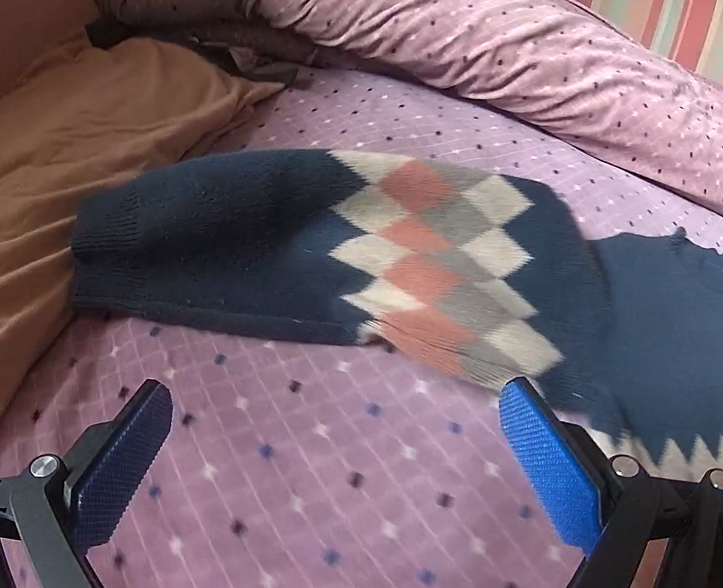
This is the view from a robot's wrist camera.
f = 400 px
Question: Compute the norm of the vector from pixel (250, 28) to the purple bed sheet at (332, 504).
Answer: 0.664 m

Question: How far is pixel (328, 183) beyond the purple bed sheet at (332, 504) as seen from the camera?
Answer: 0.080 m

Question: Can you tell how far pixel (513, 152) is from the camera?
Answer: 0.469 m

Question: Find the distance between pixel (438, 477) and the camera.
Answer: 0.219 m

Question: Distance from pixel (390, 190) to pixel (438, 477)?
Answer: 0.199 m

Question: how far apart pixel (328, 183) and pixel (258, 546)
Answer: 0.241 m

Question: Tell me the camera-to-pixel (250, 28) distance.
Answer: 0.534 m

